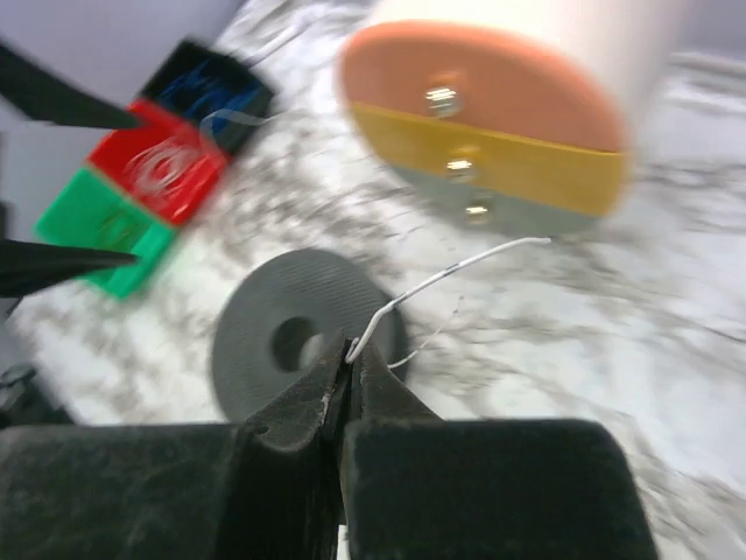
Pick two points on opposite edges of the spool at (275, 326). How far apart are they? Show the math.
Physical size ≈ 18.4 cm
Edge pixels: (212, 374), (356, 265)
Apparent size = √((356 − 212)² + (374 − 265)²) = 181 px
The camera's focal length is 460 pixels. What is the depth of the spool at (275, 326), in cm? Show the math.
Distance = focal length × physical size ÷ apparent size = 460 × 18.4 ÷ 181 = 46.8 cm
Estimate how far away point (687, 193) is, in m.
0.424
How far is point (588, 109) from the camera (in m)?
0.259
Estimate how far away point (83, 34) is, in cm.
68.1
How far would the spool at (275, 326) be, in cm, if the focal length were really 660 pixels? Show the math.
Distance = focal length × physical size ÷ apparent size = 660 × 18.4 ÷ 181 = 67.1 cm
